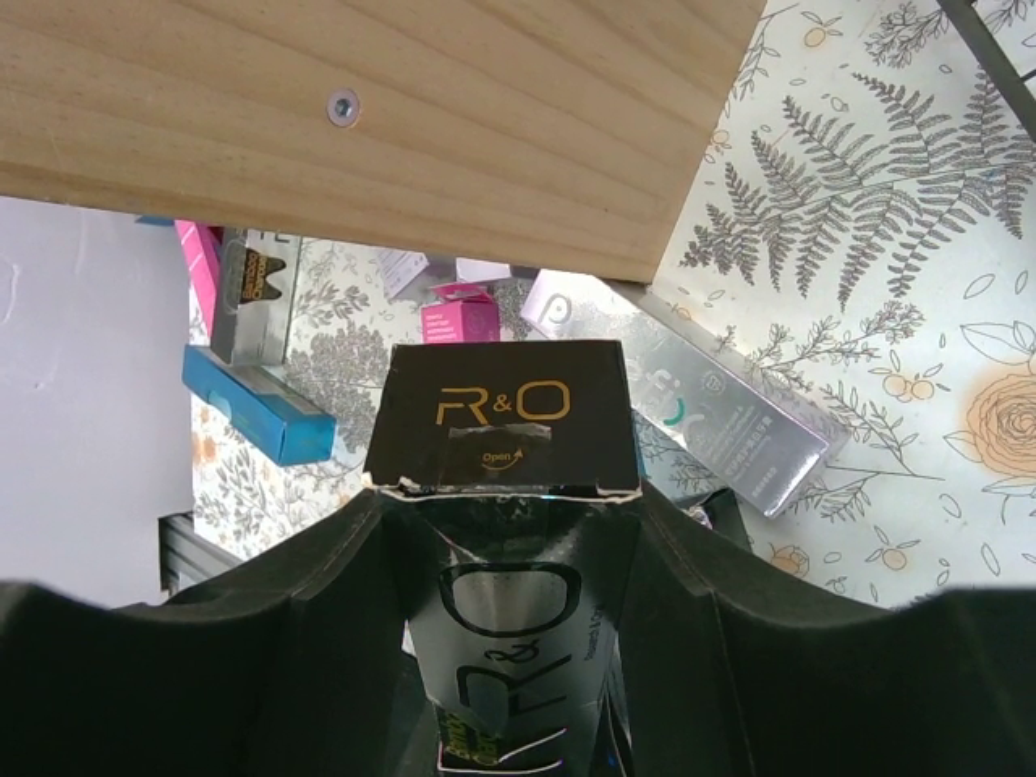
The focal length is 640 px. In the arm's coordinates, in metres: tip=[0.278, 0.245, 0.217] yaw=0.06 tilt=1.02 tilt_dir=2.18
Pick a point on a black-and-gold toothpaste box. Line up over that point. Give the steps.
Black-and-gold toothpaste box: pixel (502, 462)
Spot straight below the gripper: (763, 422)
Offset right in the image ≈ 0.025 m (measured parallel to the ground, though from here the point appears left of the landing spot)
Offset up in the image ≈ 0.010 m (measured parallel to the ground, though from here the point appears below the landing spot)
Image right, in the arm's axes = (cos(yaw), sin(yaw)) = (cos(0.06), sin(0.06)) = (0.998, 0.060)
Image up, in the arm's axes = (-sin(yaw), cos(yaw)) = (-0.060, 0.998)
Move = offset right × image right + offset up × image up = 0.025 × (0.998, 0.060) + 0.010 × (-0.060, 0.998) = (0.024, 0.011) m
Target = tip + move = (0.278, 0.245) + (0.024, 0.011) = (0.302, 0.256) m
Length of the move = √(0.024² + 0.011²) = 0.026 m
Lined up already (within 0.02 m)? 0.026 ≥ 0.02, so no
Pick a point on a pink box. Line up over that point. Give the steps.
Pink box: pixel (465, 316)
Spot straight below the gripper: (763, 422)
Offset right in the image ≈ -0.184 m
Offset up in the image ≈ 0.052 m
Image right, in the arm's axes = (cos(yaw), sin(yaw)) = (cos(0.06), sin(0.06)) = (0.998, 0.060)
Image up, in the arm's axes = (-sin(yaw), cos(yaw)) = (-0.060, 0.998)
Move = offset right × image right + offset up × image up = -0.184 × (0.998, 0.060) + 0.052 × (-0.060, 0.998) = (-0.187, 0.041) m
Target = tip + move = (0.278, 0.245) + (-0.187, 0.041) = (0.091, 0.286) m
Length of the move = √((-0.187)² + 0.041²) = 0.191 m
Lined up already (within 0.02 m)? 0.191 ≥ 0.02, so no
